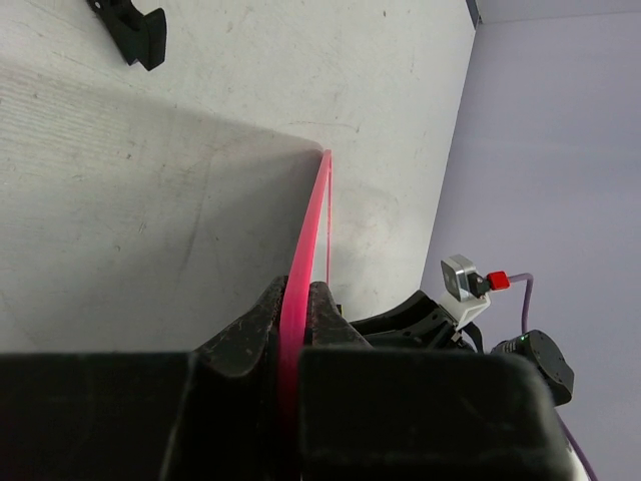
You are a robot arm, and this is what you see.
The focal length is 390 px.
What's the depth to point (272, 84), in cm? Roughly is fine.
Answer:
32 cm
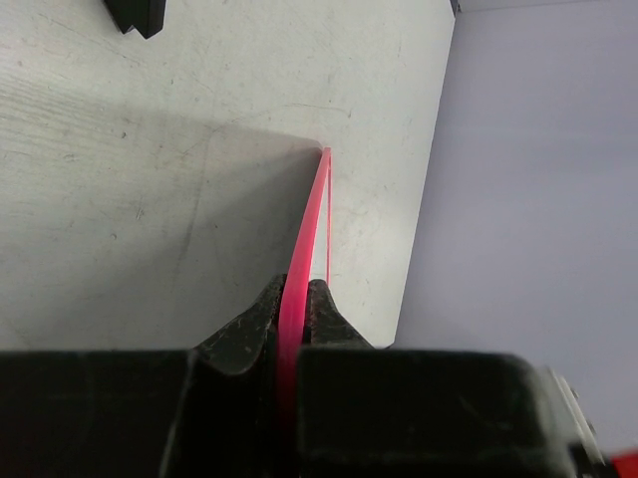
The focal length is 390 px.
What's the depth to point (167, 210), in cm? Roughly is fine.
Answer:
25 cm
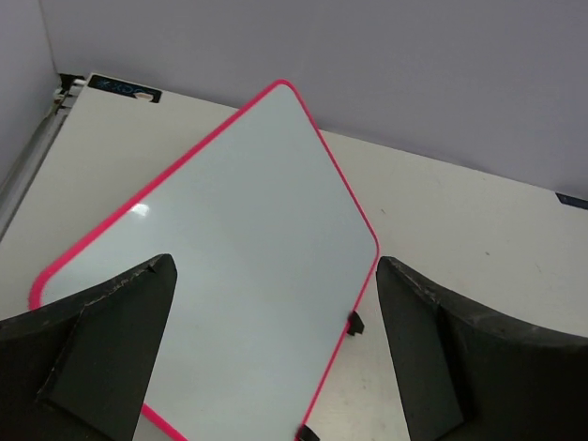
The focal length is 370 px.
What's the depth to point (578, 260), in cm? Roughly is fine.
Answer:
73 cm
